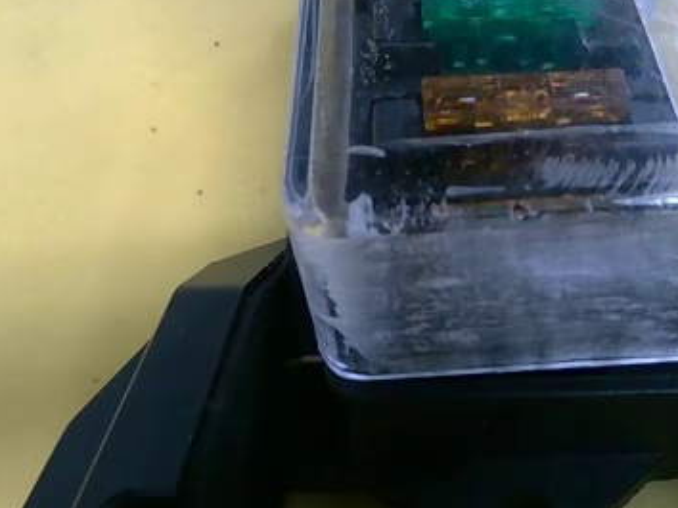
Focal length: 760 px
Query: does the camera sit more than 0.076 metres from the spot at pixel (165, 186)
Result: Yep
Query: Find the depth of the spot at pixel (230, 374). Reply in plain English.
Result: It's about 0.067 metres away.
Query: What's the range from the camera to the spot at pixel (138, 265)? Reply in plain English.
Result: That's 0.112 metres.
Query: How far is the spot at pixel (85, 25) from the spot at pixel (512, 133)? Reply in plain English.
Result: My estimate is 0.118 metres.
Query: depth from camera for the spot at pixel (594, 416)
Reply in plain English.
Result: The depth is 0.071 metres.
Query: Give an estimate of the distance between the spot at pixel (165, 186) and the spot at pixel (138, 265). Reply in plain English.
Result: 0.015 metres or so.
Query: Which sits in front relative to the camera, the spot at pixel (85, 25) or the spot at pixel (512, 133)? Reply in plain English.
Result: It looks like the spot at pixel (512, 133) is nearer.
Query: Report the depth value at the spot at pixel (205, 87). Reply in plain English.
Result: About 0.135 metres from the camera.
